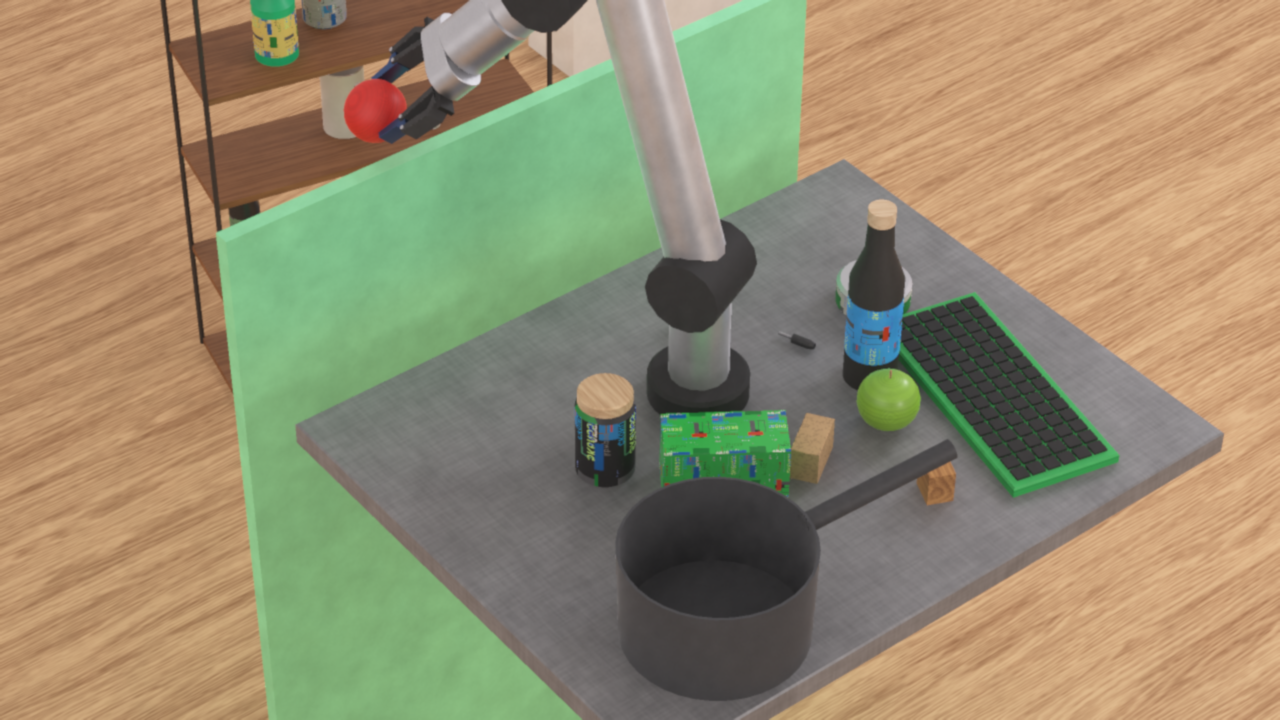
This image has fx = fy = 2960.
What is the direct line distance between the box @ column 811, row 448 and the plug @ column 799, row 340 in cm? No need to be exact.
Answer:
21
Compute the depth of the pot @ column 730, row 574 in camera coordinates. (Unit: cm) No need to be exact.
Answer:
301
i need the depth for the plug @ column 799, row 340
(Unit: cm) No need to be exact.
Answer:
328
